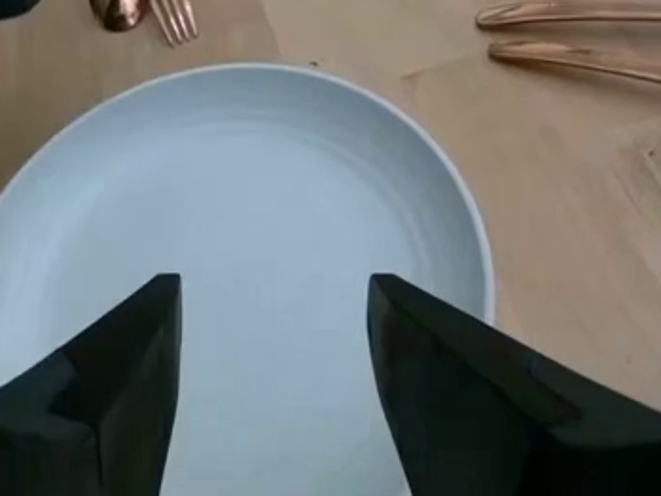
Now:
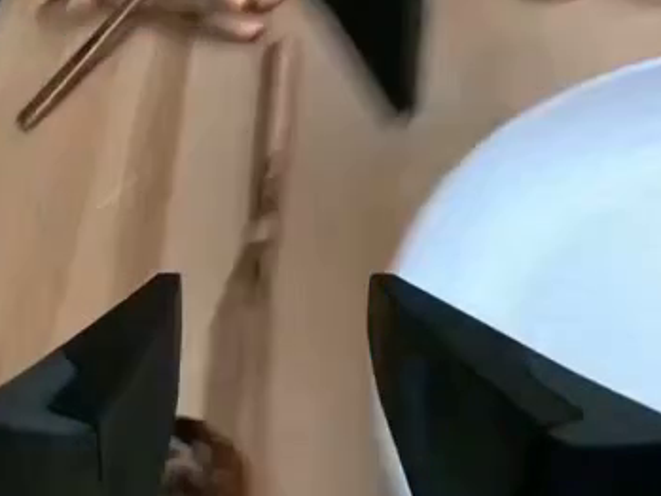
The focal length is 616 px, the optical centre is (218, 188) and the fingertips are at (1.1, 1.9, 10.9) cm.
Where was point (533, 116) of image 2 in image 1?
[77, 124]
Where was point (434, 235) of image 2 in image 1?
[8, 219]
